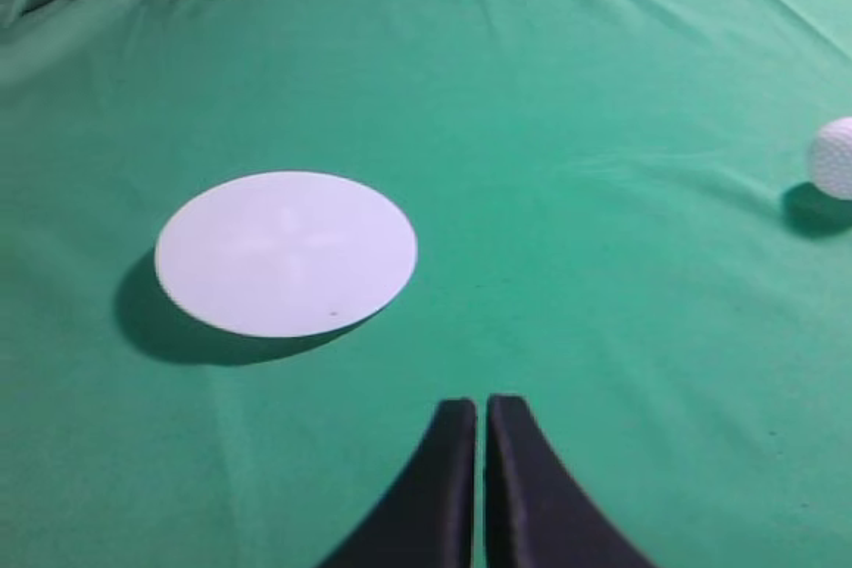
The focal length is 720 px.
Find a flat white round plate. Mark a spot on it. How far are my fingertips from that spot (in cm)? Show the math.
Where the fingertips would meet: pixel (485, 453), depth ≈ 12.0 cm
Flat white round plate: pixel (287, 252), depth ≈ 33.9 cm
Ahead = object depth - fingertip depth = 33.9 - 12.0 = 21.9 cm
Right of the fingertips ≈ -8.8 cm
Down from the fingertips ≈ -3.7 cm
Total distance = √(ahead² + right² + down²) = √(21.9² + (-8.8)² + (-3.7)²) = 23.9 cm
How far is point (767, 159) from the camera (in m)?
0.394
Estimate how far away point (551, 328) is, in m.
0.306
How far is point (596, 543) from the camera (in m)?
0.076
